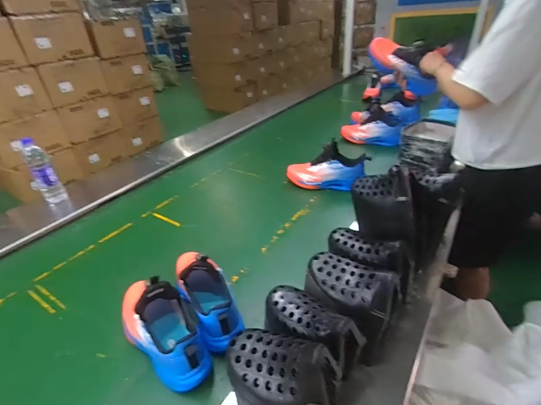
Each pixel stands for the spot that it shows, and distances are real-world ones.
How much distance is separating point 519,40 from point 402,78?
0.400 metres

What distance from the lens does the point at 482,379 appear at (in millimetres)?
598

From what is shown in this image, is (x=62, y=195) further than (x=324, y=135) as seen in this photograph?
No

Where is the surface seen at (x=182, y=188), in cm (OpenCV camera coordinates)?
(-32.9, -5.2, 114.6)

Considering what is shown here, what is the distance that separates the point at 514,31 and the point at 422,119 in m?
0.476

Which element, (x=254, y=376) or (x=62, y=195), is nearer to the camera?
(x=254, y=376)

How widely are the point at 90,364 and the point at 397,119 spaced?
1431mm

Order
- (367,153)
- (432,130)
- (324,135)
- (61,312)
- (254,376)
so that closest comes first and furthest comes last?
(254,376) → (61,312) → (432,130) → (367,153) → (324,135)

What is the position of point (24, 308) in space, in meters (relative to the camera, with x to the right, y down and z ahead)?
(-0.577, 0.249, 0.714)

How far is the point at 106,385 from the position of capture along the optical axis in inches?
21.41

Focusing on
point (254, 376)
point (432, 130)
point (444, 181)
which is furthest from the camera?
point (432, 130)

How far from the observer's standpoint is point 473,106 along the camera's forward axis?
36.16 inches

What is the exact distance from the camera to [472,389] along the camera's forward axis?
0.602 m

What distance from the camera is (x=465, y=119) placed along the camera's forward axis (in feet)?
3.159

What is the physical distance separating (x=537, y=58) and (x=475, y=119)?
221 mm

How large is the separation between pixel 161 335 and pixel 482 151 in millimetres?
1013

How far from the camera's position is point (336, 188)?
1056mm

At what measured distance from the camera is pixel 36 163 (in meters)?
1.002

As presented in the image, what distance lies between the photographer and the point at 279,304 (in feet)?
1.500

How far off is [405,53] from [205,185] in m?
0.896

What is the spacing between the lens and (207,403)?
20.43 inches

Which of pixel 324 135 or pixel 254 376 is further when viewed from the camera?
pixel 324 135

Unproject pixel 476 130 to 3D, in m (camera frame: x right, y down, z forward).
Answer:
(0.634, -0.220, 0.939)
